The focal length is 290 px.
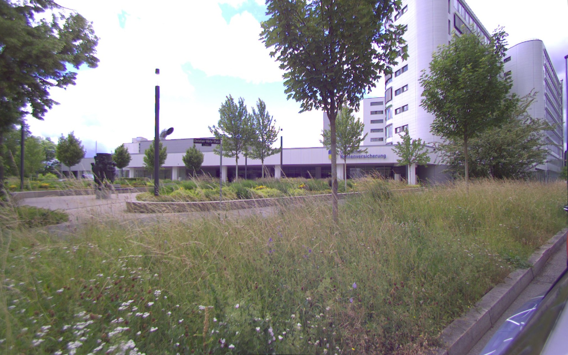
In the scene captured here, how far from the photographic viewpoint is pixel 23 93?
35.5 ft

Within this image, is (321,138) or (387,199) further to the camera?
(321,138)

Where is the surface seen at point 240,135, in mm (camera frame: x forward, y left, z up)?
(19927, 2682, 2490)

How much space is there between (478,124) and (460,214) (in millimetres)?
5435

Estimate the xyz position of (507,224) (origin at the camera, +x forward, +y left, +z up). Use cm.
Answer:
(609, -471, -101)

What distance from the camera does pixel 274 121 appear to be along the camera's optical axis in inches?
919

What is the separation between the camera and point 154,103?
535 inches

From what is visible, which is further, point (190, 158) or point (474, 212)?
point (190, 158)

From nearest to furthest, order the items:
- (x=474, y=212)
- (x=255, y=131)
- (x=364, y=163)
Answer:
1. (x=474, y=212)
2. (x=255, y=131)
3. (x=364, y=163)

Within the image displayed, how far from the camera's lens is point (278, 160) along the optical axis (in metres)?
45.8

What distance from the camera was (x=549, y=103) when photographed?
66661mm

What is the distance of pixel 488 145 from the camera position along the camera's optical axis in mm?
17725

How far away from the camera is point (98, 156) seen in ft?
72.9

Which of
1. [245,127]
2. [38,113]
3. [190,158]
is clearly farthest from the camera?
[190,158]

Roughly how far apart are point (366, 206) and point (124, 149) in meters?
37.2

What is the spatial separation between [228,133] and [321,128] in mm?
6977

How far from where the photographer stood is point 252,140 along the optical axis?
79.8ft

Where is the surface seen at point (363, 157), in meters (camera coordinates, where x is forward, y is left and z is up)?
(41.86, -11.80, 2.23)

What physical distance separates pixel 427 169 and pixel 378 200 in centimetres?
4149

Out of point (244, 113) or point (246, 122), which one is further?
point (246, 122)

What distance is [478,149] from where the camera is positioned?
18.9 m

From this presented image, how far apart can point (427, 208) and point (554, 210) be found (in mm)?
4380

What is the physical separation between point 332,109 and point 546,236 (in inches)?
217
